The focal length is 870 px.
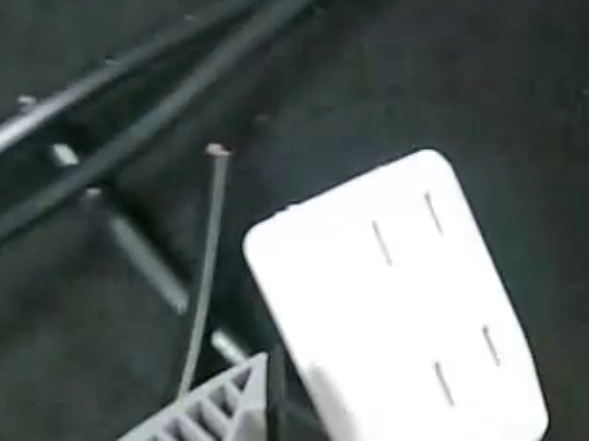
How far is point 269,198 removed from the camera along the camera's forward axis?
0.15 m

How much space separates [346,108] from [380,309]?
0.04 m

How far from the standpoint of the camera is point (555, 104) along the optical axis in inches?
5.95

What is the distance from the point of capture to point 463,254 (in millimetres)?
129

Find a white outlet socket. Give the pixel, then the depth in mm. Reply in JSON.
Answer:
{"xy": [401, 326], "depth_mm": 128}

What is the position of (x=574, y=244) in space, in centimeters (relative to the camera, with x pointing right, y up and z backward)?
(4.8, -0.4, -14.9)

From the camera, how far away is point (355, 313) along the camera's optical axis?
0.13m

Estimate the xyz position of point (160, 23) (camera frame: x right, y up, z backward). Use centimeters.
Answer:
(-2.3, 3.3, -14.9)

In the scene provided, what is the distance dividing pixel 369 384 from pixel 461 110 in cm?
5.2

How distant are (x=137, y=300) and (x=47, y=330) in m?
0.01

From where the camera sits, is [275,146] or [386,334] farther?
[275,146]

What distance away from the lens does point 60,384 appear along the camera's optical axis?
0.14m

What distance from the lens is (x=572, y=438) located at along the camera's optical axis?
0.15 metres

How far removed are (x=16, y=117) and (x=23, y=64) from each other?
0.01 metres

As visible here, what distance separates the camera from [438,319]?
5.04 inches

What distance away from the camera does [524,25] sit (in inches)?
5.99

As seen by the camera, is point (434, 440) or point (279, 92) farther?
point (279, 92)

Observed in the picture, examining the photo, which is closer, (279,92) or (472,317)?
(472,317)
